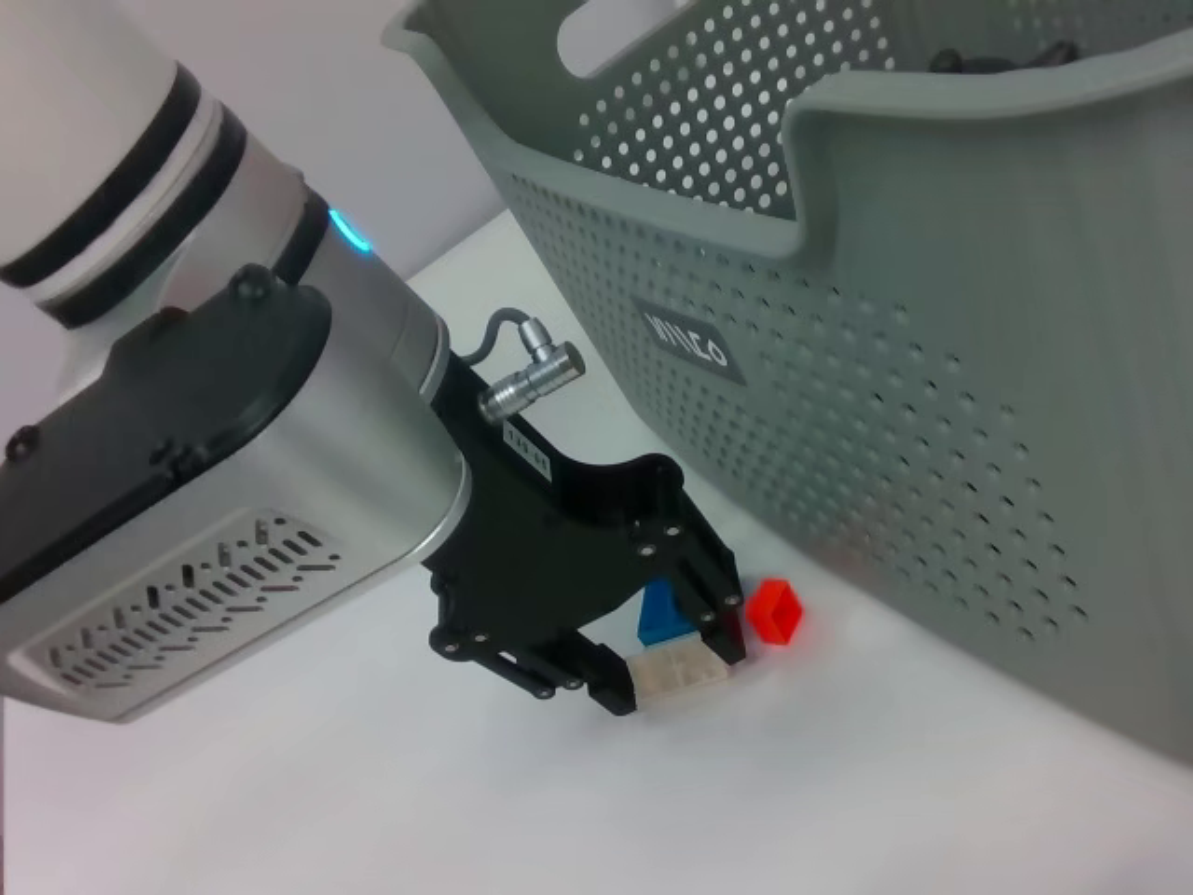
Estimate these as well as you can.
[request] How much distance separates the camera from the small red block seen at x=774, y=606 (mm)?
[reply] 362 millimeters
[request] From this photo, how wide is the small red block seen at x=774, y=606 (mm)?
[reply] 19 millimeters
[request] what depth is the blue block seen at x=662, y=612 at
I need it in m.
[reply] 0.390 meters
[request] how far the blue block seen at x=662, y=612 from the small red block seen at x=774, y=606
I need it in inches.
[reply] 1.8 inches
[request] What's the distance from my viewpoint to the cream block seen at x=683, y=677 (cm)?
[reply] 37.1 centimeters
